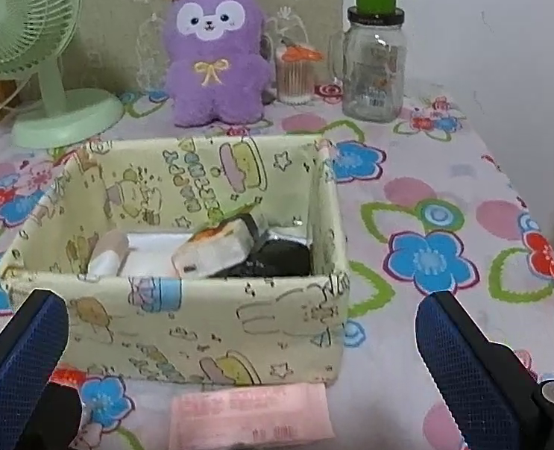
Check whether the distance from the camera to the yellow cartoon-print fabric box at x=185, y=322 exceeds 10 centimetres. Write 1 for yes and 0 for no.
1
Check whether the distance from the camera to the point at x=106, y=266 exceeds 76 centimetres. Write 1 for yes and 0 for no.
0
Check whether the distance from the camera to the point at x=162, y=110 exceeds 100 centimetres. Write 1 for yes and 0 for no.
0
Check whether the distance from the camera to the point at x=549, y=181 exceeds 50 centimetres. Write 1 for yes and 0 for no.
1
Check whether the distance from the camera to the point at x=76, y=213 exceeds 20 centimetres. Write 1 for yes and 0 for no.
1
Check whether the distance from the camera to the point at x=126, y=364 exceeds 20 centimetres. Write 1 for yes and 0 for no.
1
